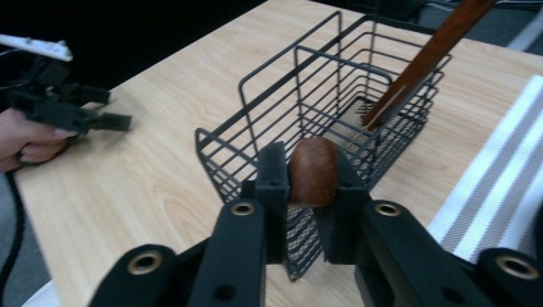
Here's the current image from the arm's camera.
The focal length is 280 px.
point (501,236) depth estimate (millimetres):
237
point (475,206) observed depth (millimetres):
256
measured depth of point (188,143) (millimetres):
367
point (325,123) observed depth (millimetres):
346
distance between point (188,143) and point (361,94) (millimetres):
240
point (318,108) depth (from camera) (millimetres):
373
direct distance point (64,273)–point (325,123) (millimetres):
324
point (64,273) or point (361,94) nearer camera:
point (64,273)
